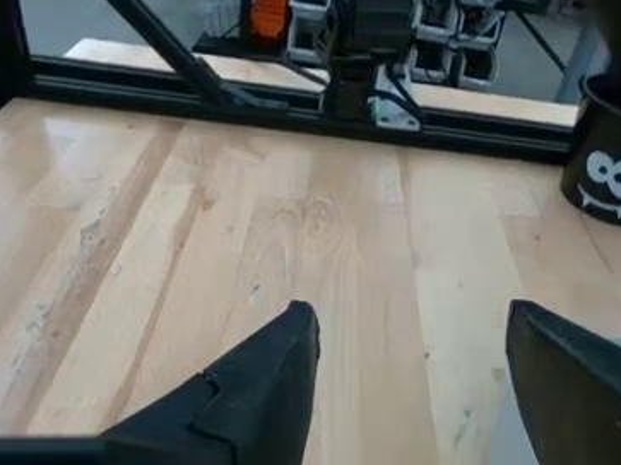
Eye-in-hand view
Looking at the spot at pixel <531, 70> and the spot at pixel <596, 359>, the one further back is the spot at pixel <531, 70>.
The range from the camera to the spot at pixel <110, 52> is seventy-three centimetres.
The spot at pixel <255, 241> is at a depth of forty-seven centimetres.
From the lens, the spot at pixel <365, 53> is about fifty-seven centimetres away.
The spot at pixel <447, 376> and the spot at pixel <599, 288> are nineteen centimetres apart.
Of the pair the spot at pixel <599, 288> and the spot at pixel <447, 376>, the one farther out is the spot at pixel <599, 288>.
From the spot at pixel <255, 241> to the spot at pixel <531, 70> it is two hundred seventy-eight centimetres.
